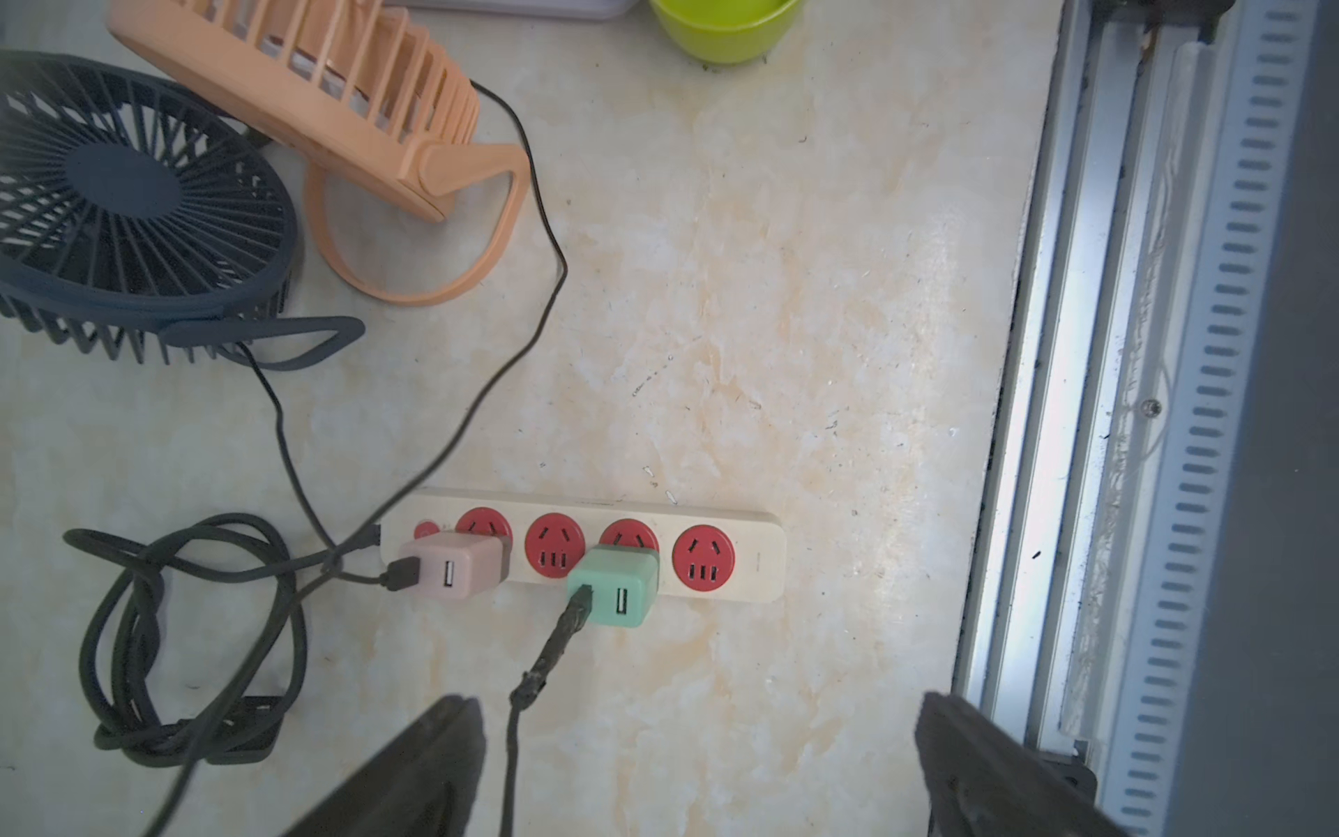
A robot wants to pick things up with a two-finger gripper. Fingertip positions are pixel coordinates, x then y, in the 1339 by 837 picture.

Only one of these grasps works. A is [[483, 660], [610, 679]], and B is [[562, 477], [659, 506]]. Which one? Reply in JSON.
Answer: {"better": "A", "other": "misses"}

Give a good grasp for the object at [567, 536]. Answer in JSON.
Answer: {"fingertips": [[508, 621], [620, 654]]}

